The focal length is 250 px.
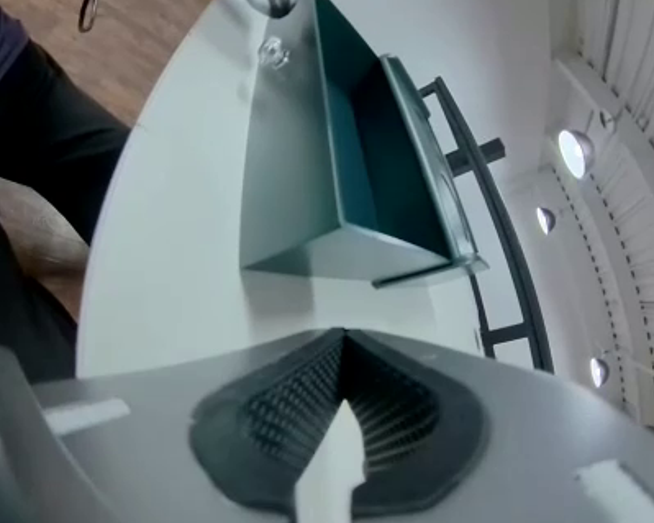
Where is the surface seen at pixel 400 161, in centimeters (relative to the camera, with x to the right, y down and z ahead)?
(6.3, -8.5, 19.3)

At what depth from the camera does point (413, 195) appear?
184mm

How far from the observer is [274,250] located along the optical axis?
0.09 meters

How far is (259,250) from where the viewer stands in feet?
0.31

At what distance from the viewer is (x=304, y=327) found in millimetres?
121

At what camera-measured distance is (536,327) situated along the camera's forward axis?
0.63 metres

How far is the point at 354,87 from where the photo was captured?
22.9 cm

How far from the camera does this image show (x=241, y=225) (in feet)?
0.34

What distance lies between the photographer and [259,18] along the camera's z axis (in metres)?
0.15

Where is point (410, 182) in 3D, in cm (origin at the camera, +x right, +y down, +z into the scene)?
(6.8, -6.3, 18.6)

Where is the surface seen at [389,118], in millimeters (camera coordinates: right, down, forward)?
(57, -132, 201)

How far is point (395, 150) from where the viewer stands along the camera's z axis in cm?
19.6
